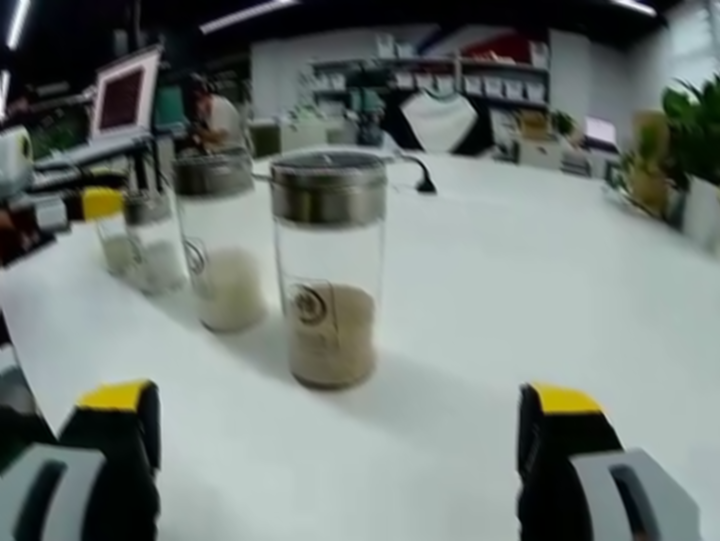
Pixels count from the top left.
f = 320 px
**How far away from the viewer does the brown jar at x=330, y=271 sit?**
Roughly 0.142 meters.

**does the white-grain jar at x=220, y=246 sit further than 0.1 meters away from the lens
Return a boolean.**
true

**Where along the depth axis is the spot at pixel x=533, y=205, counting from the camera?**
Close to 0.529 meters.

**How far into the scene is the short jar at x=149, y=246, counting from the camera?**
It's 0.231 meters away.

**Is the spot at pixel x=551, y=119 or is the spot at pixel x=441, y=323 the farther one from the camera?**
I think the spot at pixel x=551, y=119.

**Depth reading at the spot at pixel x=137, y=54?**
Estimated at 0.564 meters.

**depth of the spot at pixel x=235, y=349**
Maybe 0.202 meters.

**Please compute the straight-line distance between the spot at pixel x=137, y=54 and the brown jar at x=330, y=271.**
Roughly 0.911 meters in a straight line.

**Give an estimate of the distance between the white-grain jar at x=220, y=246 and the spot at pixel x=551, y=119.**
Straight line: 3.248 meters.

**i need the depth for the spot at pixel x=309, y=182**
It's roughly 0.122 meters from the lens.

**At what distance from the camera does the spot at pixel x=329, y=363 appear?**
The camera is 0.167 meters from the spot at pixel x=329, y=363.

